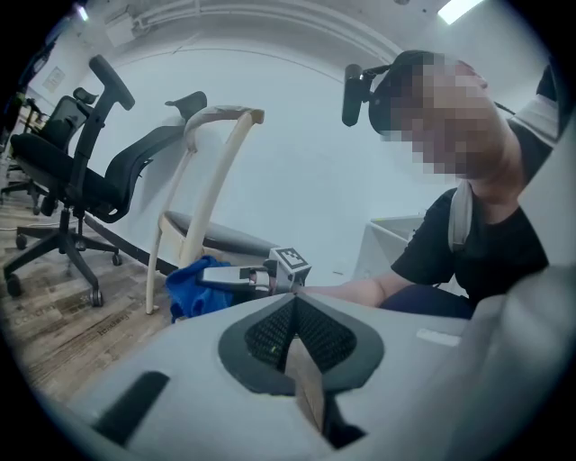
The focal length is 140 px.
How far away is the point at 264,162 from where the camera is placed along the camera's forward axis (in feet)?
2.599

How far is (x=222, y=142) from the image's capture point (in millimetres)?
742

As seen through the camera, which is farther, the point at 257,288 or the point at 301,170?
the point at 301,170

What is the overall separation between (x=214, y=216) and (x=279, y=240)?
1.337 ft

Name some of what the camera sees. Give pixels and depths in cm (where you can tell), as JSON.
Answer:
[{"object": "black office chair", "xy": [72, 171]}, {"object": "blue cloth", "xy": [194, 289], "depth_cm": 15.6}]

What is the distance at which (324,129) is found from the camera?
0.879 meters

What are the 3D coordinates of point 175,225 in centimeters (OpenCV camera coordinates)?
(-26.1, -0.7, 25.2)

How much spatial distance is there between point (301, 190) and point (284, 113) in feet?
2.001

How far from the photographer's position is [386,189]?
0.979 metres

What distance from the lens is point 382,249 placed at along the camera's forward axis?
956 mm

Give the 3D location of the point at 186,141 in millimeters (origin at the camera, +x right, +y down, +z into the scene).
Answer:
(-323, -270, 318)

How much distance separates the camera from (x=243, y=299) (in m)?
0.193

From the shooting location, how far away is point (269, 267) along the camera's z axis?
0.222m

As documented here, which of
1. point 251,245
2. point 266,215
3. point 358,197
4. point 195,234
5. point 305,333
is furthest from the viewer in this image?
point 358,197

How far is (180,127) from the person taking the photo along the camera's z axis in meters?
0.560

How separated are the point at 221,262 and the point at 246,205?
60.7 cm

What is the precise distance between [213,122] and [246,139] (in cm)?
28.7
